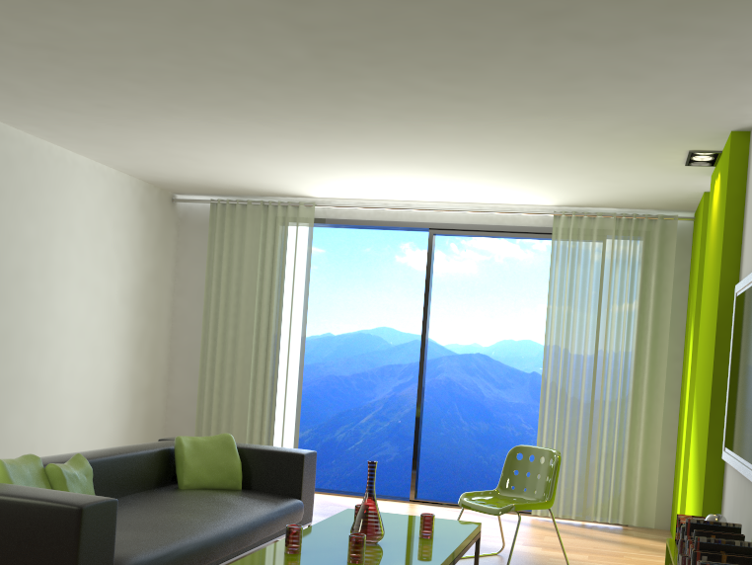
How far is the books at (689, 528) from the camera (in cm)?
453.8
